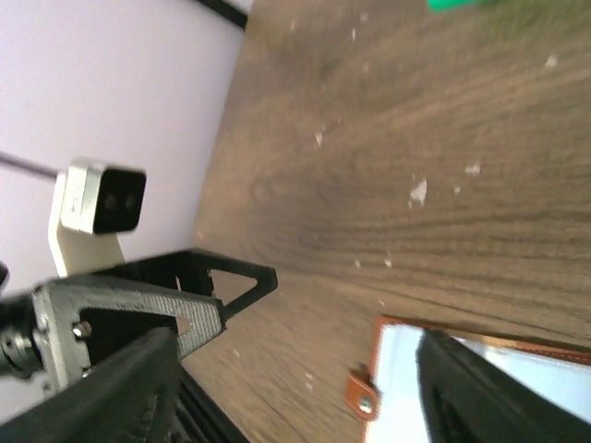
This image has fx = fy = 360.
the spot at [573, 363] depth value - 17 centimetres.
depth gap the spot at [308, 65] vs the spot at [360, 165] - 13 centimetres.
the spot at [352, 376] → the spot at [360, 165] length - 18 centimetres.
